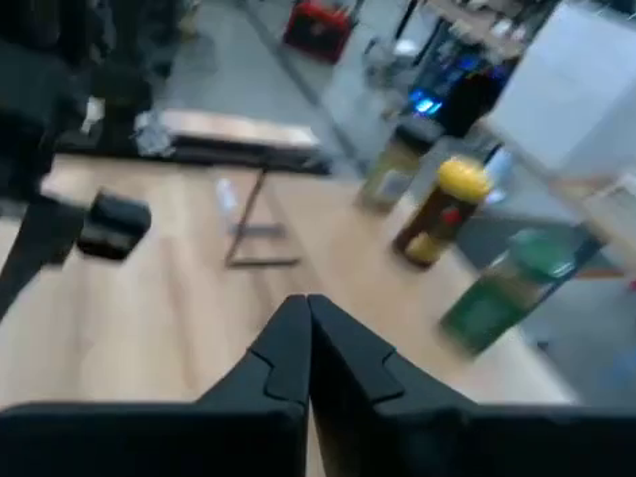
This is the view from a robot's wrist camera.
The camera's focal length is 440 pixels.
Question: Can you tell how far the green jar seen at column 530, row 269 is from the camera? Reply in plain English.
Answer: The green jar seen at column 530, row 269 is at a depth of 32.7 cm.

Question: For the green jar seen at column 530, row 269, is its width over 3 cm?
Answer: yes

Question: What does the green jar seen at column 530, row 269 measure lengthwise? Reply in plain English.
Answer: In real life, the green jar seen at column 530, row 269 is about 11.2 cm long.

